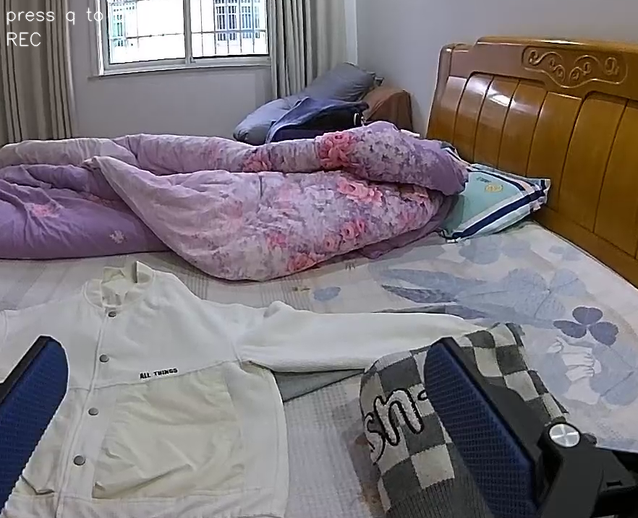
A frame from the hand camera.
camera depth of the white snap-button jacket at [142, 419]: 23.0 in.
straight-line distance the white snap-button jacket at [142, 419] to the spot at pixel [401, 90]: 98.9 in.
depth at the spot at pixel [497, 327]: 25.8 in.
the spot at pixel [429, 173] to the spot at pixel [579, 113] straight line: 21.1 in.
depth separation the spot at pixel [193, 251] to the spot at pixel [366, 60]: 84.6 in.
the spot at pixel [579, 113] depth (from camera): 44.9 in.
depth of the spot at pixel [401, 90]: 102.9 in.
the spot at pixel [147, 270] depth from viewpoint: 36.4 in.
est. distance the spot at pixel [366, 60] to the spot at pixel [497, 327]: 118.7 in.
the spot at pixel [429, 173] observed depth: 46.5 in.
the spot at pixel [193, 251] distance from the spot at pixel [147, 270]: 6.0 in.
